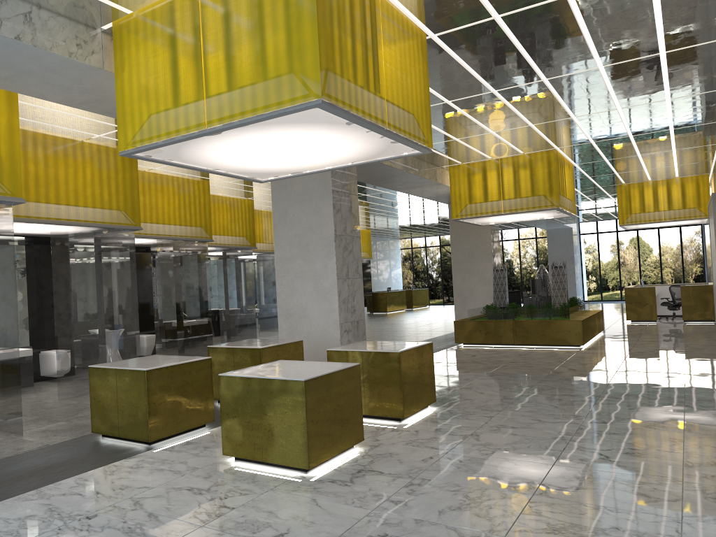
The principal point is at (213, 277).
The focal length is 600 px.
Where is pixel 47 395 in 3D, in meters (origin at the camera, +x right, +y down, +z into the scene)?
(-3.83, 2.73, 13.81)

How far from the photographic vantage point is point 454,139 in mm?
15783

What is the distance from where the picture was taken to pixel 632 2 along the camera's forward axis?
815 centimetres

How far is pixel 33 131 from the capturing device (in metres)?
12.8

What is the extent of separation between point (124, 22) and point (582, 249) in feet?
155

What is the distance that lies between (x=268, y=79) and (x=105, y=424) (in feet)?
18.6

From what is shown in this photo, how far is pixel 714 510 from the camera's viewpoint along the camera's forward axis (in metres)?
5.52

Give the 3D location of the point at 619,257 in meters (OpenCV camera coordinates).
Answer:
(28.95, -1.42, 42.53)

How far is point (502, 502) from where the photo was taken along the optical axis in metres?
5.95

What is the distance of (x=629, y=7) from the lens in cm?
829

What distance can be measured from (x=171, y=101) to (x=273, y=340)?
6294mm

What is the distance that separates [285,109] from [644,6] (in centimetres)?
588

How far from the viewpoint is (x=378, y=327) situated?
29.3 meters

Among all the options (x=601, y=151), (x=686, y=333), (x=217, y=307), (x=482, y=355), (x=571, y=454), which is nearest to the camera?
(x=571, y=454)

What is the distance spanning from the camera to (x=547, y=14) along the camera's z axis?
8.39 metres

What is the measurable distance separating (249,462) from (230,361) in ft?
12.6

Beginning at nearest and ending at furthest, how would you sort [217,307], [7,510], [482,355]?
[7,510] < [482,355] < [217,307]

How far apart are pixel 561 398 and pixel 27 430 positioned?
945 cm

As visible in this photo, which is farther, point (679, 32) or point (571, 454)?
point (679, 32)

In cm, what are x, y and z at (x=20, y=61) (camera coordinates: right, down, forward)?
(-251, -282, 781)

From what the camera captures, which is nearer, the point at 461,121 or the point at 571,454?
the point at 571,454

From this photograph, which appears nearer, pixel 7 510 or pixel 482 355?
pixel 7 510

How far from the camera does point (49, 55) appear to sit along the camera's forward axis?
25.1ft
